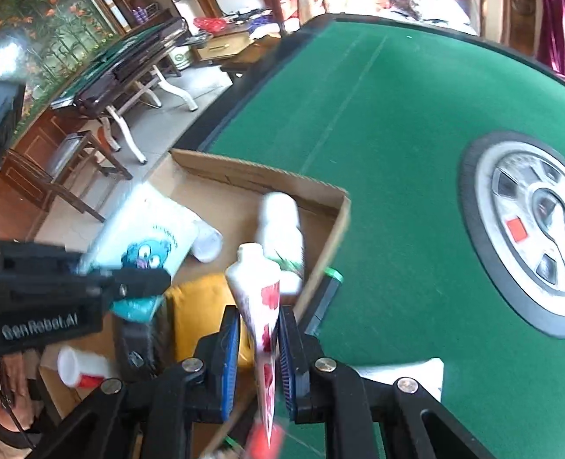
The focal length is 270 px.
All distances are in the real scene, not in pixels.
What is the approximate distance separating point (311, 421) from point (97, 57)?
7.883ft

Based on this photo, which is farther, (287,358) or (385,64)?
(385,64)

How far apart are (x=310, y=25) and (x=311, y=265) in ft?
1.88

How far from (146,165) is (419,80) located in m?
1.71

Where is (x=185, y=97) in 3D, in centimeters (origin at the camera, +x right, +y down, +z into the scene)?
(-65.6, -92.8, 166.1)

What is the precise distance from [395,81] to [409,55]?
0.338 feet

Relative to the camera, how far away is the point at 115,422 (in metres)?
0.05

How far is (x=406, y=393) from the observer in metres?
0.06

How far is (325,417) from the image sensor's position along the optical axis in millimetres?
63

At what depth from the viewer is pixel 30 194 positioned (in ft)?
5.62

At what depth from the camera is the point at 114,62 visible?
1.04 metres

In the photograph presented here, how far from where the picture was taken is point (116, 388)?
57 millimetres

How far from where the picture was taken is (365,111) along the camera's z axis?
11.50 inches

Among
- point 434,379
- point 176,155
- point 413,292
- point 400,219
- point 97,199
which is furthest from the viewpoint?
point 97,199

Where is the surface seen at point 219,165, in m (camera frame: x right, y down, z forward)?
(-0.061, -0.063, 0.258)

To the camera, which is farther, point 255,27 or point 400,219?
point 255,27

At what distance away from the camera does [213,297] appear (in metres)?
0.18
